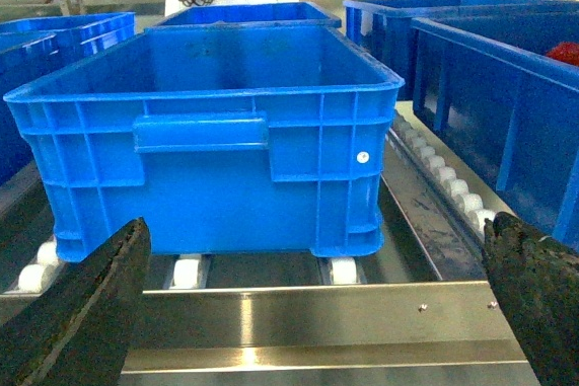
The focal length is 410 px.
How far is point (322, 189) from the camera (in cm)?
35.2
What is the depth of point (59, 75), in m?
0.396
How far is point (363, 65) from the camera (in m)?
0.406
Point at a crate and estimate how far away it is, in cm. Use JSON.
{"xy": [237, 135], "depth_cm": 31.2}
